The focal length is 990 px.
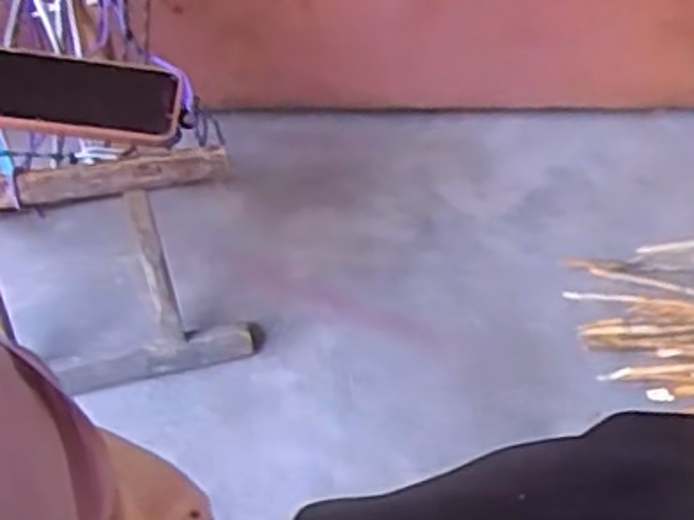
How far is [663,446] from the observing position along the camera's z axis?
46.1cm

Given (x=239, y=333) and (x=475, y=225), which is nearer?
(x=239, y=333)

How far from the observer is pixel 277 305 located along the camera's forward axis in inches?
40.51

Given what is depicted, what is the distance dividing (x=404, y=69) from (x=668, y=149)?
32.3 centimetres

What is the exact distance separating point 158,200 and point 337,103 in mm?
230

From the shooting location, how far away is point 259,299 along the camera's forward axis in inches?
40.58

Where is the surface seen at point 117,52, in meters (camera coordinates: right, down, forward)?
(-0.193, -0.175, 0.824)

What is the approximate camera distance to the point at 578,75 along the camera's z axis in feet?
3.604

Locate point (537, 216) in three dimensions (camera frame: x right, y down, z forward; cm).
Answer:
(20.7, -4.7, 108.9)

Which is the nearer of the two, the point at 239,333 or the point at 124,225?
the point at 239,333

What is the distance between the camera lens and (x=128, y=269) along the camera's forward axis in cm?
104.9

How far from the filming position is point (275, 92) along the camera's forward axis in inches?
43.29

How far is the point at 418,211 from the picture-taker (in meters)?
1.084

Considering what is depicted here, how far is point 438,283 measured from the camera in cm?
104.3

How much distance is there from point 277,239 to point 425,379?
0.228 m

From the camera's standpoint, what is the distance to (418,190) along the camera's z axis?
3.602ft

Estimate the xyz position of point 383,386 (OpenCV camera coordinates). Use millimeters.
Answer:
(36, 125, 978)

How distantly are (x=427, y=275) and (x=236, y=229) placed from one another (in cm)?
21.4

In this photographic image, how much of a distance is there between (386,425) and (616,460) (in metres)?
0.515

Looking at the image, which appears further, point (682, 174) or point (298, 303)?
point (682, 174)

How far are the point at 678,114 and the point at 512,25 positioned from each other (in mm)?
273
